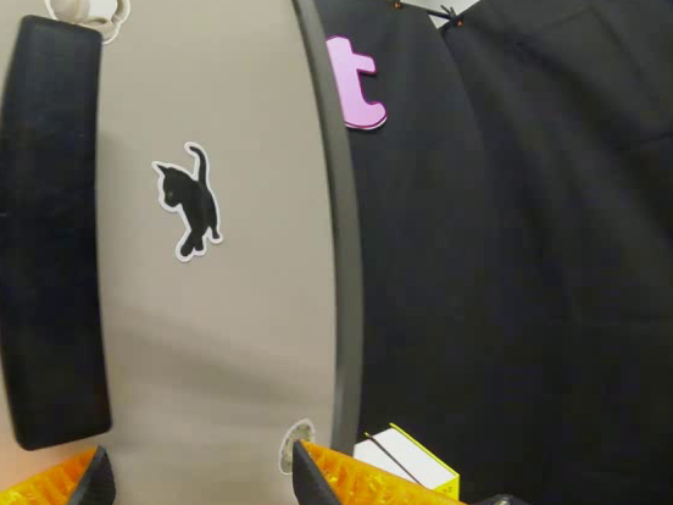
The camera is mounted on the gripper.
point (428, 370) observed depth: 32.0 in
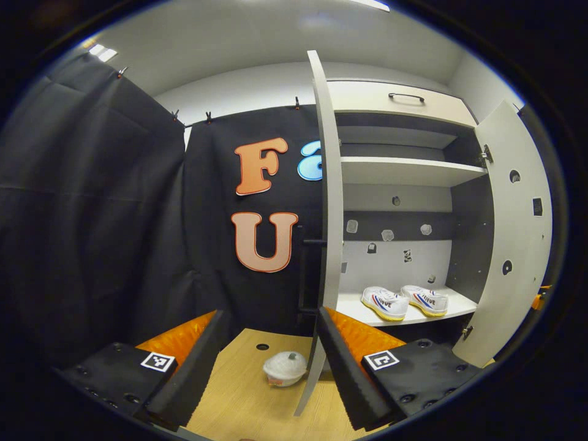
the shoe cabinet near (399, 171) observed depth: 20.3 in
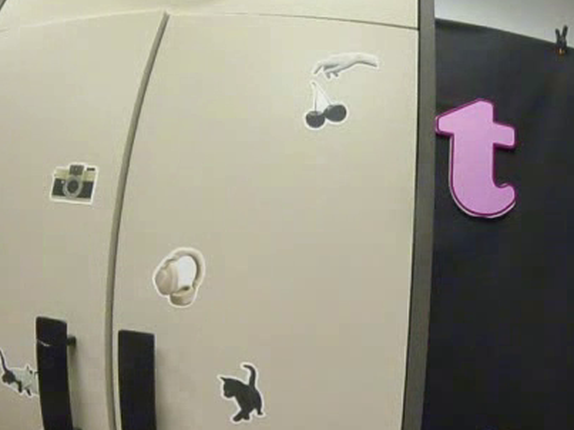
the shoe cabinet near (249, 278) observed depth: 15.0 in
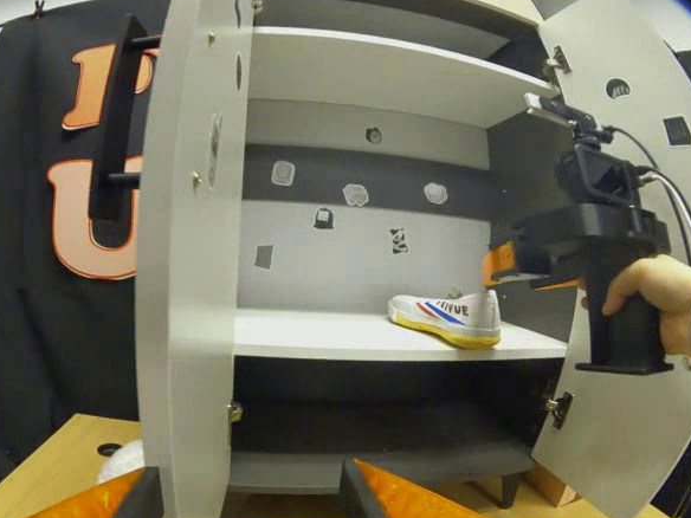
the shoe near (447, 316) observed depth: 17.6 in
